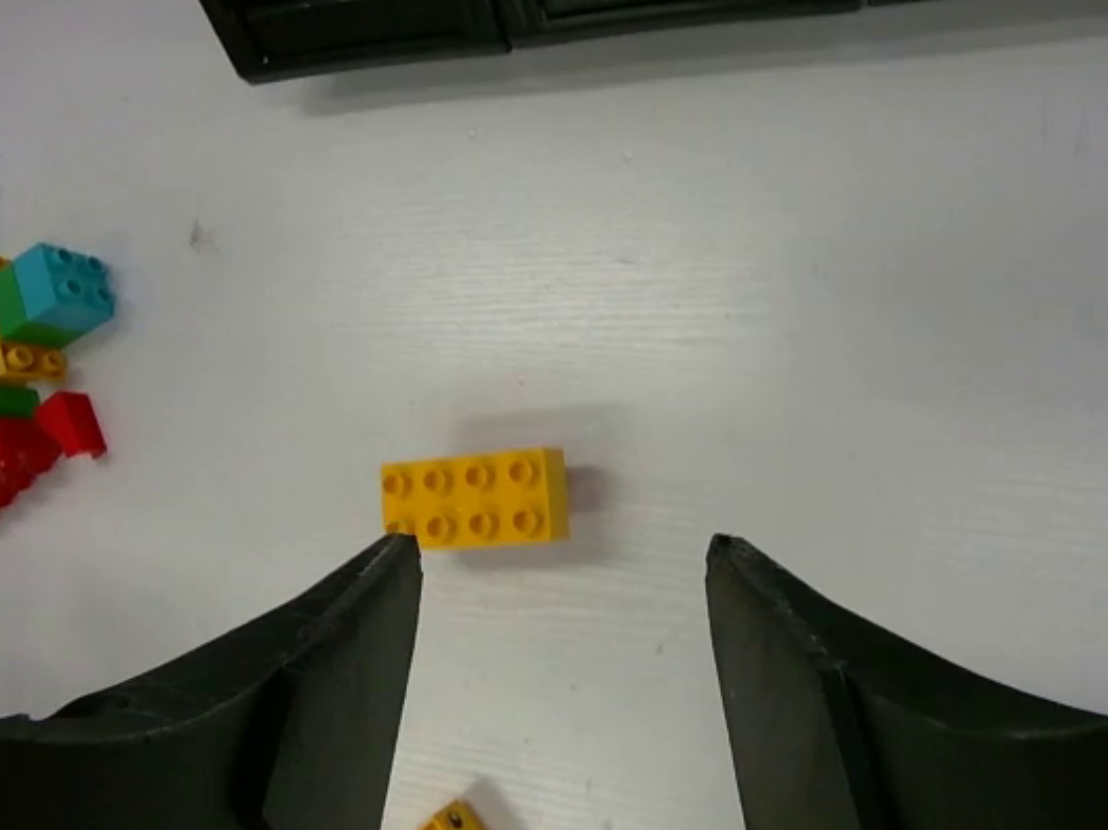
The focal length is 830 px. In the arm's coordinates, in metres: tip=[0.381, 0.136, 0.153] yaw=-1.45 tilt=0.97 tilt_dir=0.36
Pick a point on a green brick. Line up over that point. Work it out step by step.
Green brick: pixel (3, 287)
Where the gripper would land: (711, 526)
Offset right in the picture: about -0.314 m
Offset up in the picture: about 0.109 m
Picture right, in the arm's axes = (cos(yaw), sin(yaw)) = (cos(-1.45), sin(-1.45)) = (0.121, -0.993)
Picture up, in the arm's axes = (-sin(yaw), cos(yaw)) = (0.993, 0.121)
Move = offset right * picture right + offset up * picture up = -0.314 * (0.121, -0.993) + 0.109 * (0.993, 0.121) = (0.070, 0.325) m
New position = tip + move = (0.381, 0.136) + (0.070, 0.325) = (0.451, 0.461) m
Length of the move = sqrt(0.070^2 + 0.325^2) = 0.332 m
Lined up already (within 0.02 m)? 0.332 >= 0.02, so no
